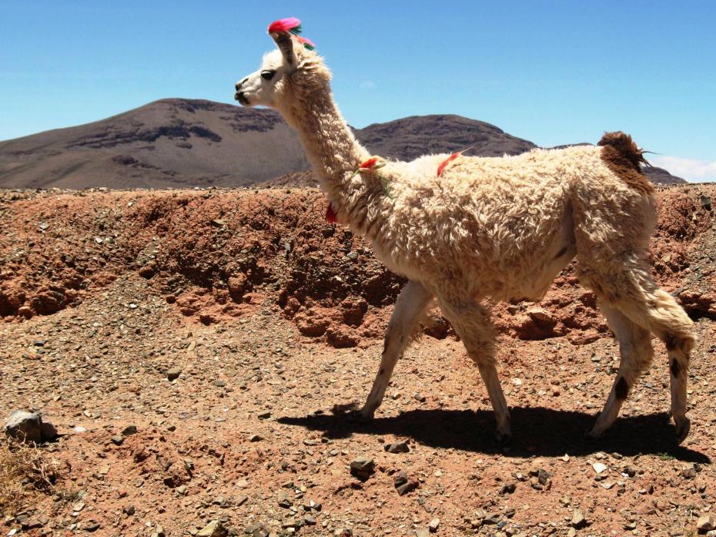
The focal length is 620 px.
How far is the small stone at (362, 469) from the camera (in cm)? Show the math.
Edges: (349, 469), (374, 469)
True size ≈ 21.9 cm
Size in the image = 374 - 349 = 25 px
Distance from the camera = focal length · true size / size in the image = 620 · 21.9 / 25 = 543.1 cm
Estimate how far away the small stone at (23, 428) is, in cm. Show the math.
Edges: (4, 426), (42, 425)
True size ≈ 35.3 cm
Size in the image = √((42 - 4)² + (426 - 425)²) = 38 px
Distance from the camera = focal length · true size / size in the image = 620 · 35.3 / 38 = 575.9 cm
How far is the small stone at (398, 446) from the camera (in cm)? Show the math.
Edges: (383, 448), (409, 446)
True size ≈ 24.1 cm
Size in the image = √((409 - 383)² + (448 - 446)²) = 26 px
Distance from the camera = focal length · true size / size in the image = 620 · 24.1 / 26 = 574.7 cm
